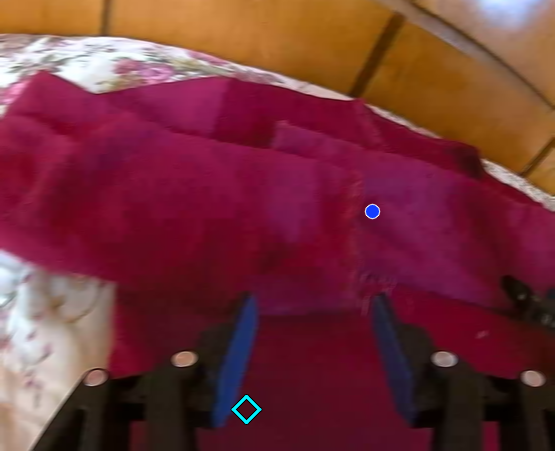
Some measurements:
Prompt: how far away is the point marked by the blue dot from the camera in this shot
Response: The point marked by the blue dot sits about 7.8 in away.

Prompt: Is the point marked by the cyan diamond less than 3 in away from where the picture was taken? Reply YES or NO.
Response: NO.

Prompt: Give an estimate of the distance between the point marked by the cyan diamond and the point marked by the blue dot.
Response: Somewhere around 5.7 in.

